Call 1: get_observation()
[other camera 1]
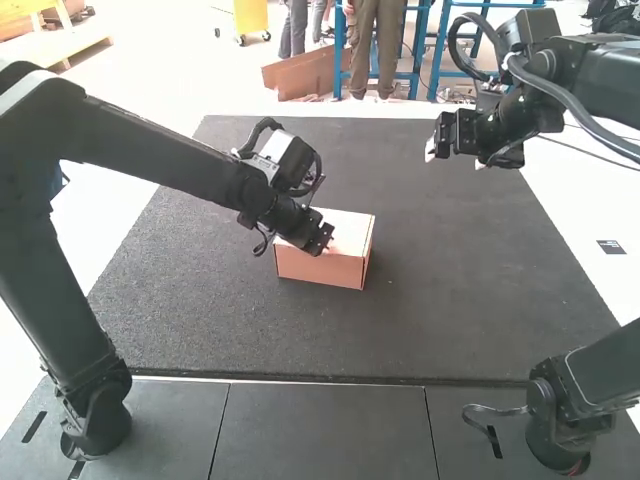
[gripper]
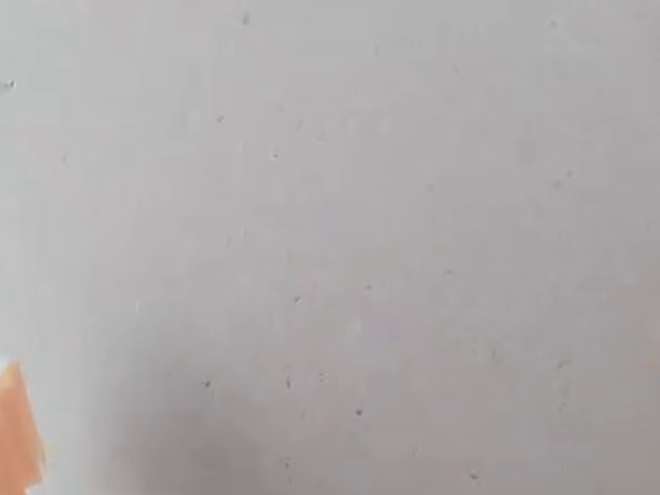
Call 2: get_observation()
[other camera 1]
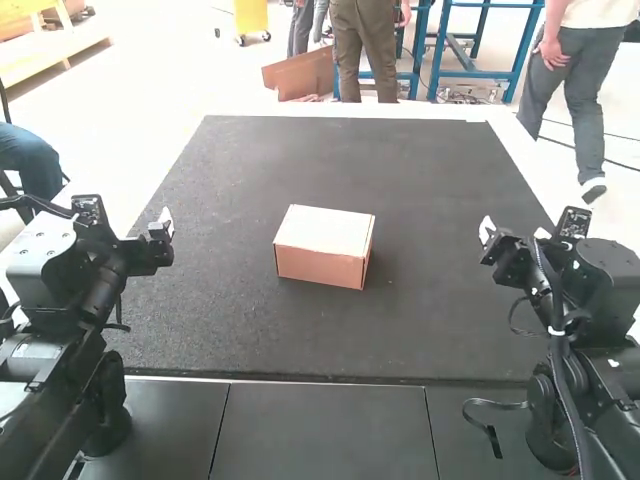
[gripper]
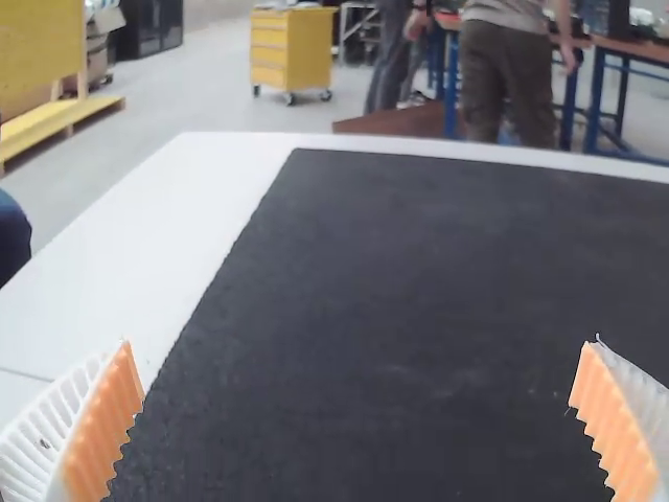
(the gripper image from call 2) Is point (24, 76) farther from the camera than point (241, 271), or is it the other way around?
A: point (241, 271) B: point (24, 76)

B

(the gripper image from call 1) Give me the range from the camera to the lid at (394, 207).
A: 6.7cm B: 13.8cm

B

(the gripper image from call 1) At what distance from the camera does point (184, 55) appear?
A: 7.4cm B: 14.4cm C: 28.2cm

B

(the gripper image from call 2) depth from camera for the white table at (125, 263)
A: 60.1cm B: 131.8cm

A

